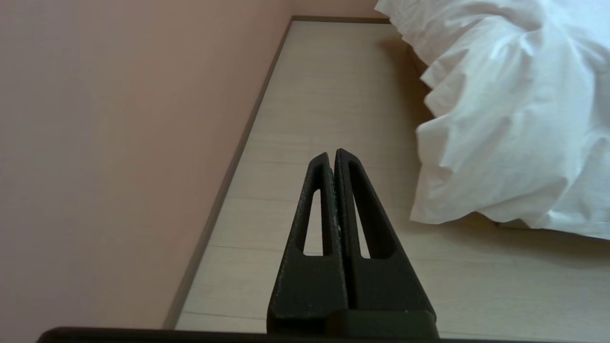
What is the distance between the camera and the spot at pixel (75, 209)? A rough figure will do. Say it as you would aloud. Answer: Four hundred millimetres.
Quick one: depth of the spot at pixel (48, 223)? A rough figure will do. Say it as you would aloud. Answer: Three hundred sixty millimetres.
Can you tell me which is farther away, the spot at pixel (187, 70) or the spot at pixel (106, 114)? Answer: The spot at pixel (187, 70).
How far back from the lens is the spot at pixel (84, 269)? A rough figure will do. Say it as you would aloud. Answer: Four hundred twenty-two millimetres.
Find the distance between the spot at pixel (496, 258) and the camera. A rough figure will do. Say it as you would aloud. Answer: Eight hundred forty-nine millimetres.
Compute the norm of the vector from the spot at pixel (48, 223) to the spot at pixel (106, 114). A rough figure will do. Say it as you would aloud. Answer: One hundred seventy-one millimetres.
